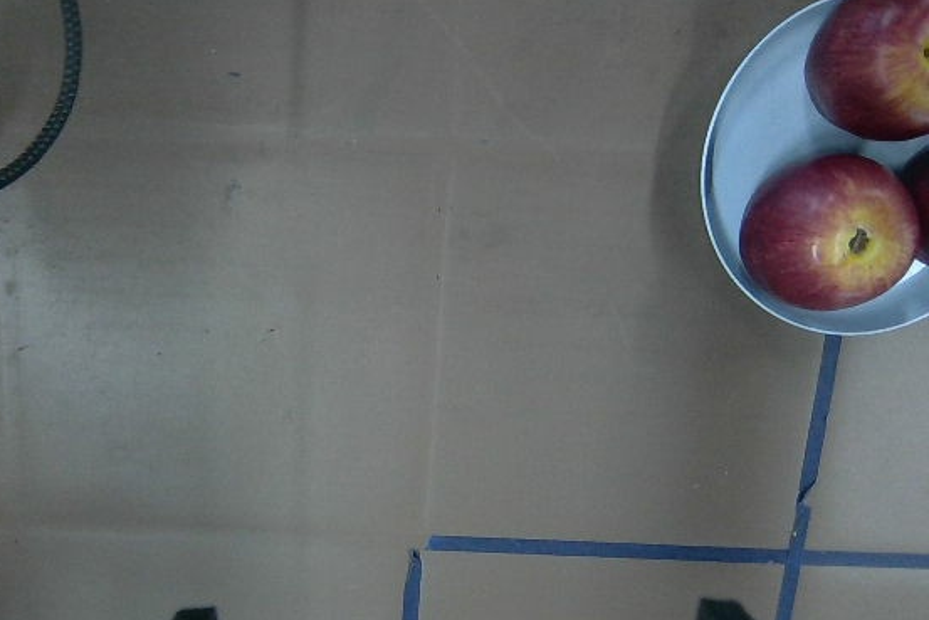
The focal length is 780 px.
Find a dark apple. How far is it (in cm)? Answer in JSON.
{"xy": [830, 236], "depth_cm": 37.5}
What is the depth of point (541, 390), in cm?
45.9
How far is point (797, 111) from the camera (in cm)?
42.4
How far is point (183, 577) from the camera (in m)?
0.48
